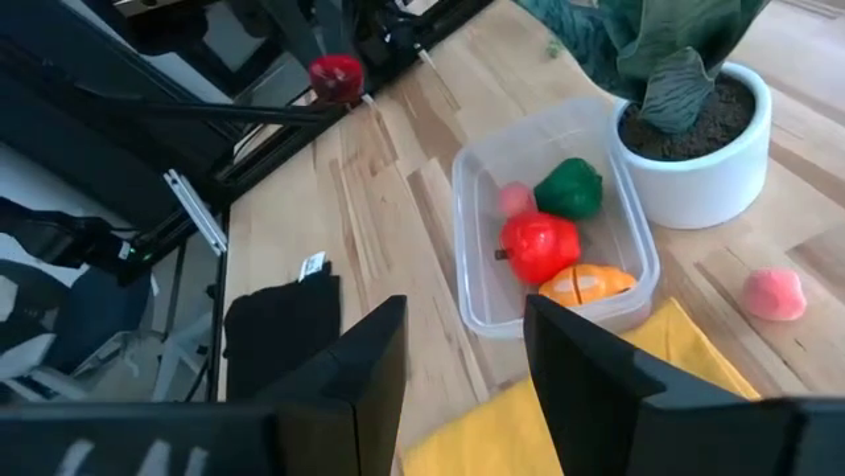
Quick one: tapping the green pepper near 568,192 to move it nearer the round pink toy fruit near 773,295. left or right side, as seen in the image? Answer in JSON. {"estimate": "left"}
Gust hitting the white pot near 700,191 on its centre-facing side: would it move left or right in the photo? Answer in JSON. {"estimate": "right"}
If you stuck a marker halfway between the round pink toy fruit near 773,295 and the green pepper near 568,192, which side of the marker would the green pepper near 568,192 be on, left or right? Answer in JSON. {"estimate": "left"}
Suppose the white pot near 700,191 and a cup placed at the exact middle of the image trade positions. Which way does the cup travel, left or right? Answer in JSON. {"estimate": "right"}
